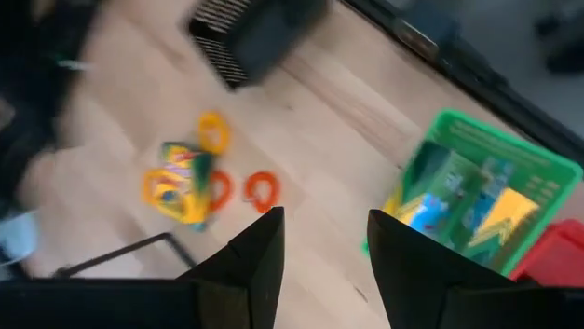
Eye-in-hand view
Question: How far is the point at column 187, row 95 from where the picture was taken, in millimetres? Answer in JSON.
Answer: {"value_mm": 425}

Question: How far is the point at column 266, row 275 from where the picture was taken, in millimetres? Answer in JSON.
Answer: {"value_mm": 72}

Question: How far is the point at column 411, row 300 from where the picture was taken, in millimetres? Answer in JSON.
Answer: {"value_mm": 73}

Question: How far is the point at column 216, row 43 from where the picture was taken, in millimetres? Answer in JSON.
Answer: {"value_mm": 384}

